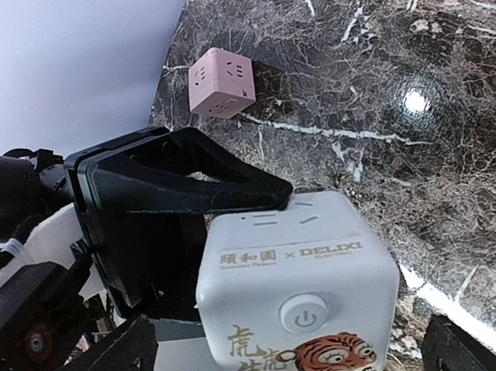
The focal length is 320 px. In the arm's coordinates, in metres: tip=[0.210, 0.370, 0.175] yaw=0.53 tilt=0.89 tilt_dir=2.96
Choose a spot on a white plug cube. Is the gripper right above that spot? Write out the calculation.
White plug cube: pixel (299, 280)
Where the gripper would land: (291, 337)
Gap right in the picture: about 0.014 m
Gap up in the picture: about 0.024 m
Picture right, in the arm's axes = (cos(yaw), sin(yaw)) = (cos(0.53), sin(0.53)) = (0.863, 0.506)
Picture up, in the arm's axes = (-sin(yaw), cos(yaw)) = (-0.506, 0.863)
Move = gap right * picture right + gap up * picture up = 0.014 * (0.863, 0.506) + 0.024 * (-0.506, 0.863) = (0.000, 0.028) m
New position = tip + move = (0.210, 0.370) + (0.000, 0.028) = (0.210, 0.398) m
Distance to move = sqrt(0.000^2 + 0.028^2) = 0.028 m
Lined up (within 0.02 m)? 0.028 >= 0.02, so no
